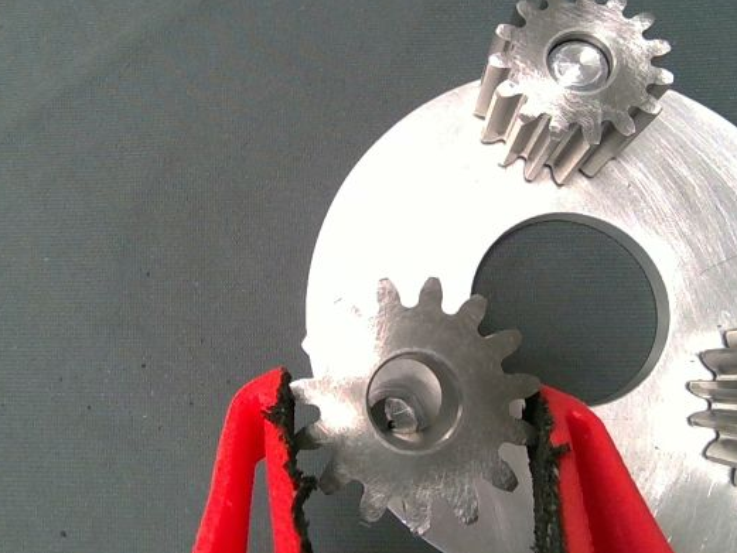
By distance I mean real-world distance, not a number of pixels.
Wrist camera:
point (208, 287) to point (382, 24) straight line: 97 mm
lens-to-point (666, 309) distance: 145 mm
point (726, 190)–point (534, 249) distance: 52 mm
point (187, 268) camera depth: 157 mm
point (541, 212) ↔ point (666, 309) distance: 41 mm
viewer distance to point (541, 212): 149 mm
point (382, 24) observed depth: 169 mm
